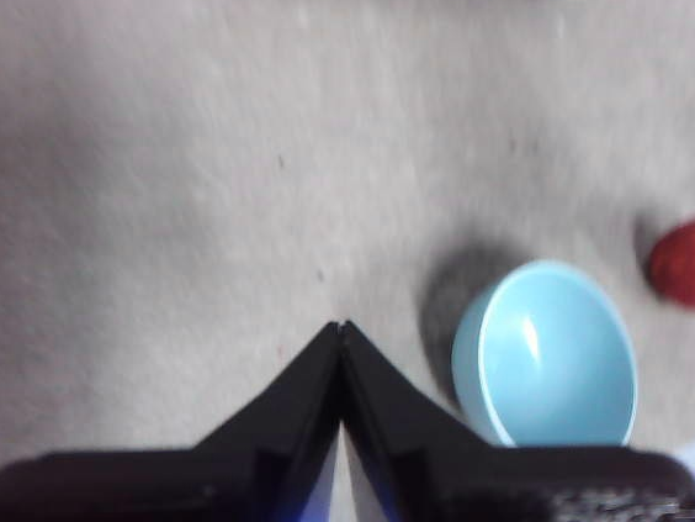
If the gripper sweeps from the far right of the camera view to the far left, does it pass the apple before or after passing its current position?
before
If the gripper's shell got scuffed by the apple, which side, right or left in the camera's view, would the scuff most likely be on?
right
